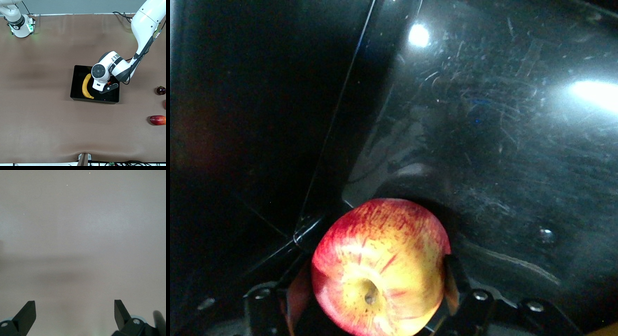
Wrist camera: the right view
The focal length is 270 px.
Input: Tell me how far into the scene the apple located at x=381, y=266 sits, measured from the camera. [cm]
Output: The depth is 12.2 centimeters.
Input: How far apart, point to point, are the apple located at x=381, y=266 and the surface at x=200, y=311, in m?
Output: My estimate is 0.069 meters.
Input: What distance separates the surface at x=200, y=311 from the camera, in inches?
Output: 3.8 inches.
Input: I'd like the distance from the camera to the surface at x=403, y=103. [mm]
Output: About 163 millimeters.
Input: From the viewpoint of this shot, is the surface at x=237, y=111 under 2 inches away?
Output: No.
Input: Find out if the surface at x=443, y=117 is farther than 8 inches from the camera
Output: No.
